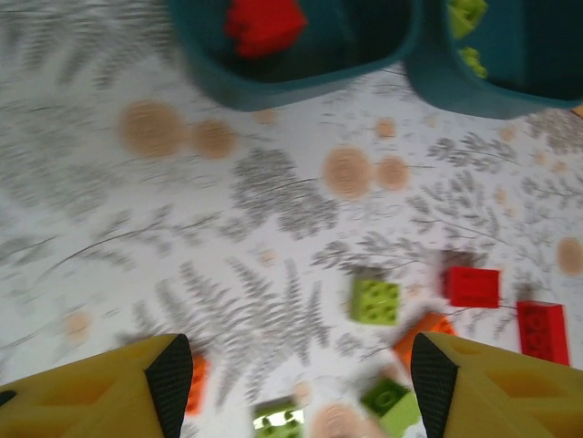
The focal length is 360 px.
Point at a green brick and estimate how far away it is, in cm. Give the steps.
Location: (375, 298)
Opposite edges: (351, 300), (397, 304)
Span in pixels = √((397 - 351)² + (304 - 300)²) = 46 px
Actual span ≈ 3.4 cm
Distance from the camera = focal length × actual span / span in pixels = 360 × 3.4 / 46 = 26.6 cm
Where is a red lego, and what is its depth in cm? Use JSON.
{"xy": [541, 319], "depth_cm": 30.5}
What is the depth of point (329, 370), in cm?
26.3
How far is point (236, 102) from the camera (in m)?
0.227
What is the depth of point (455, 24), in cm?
30.9
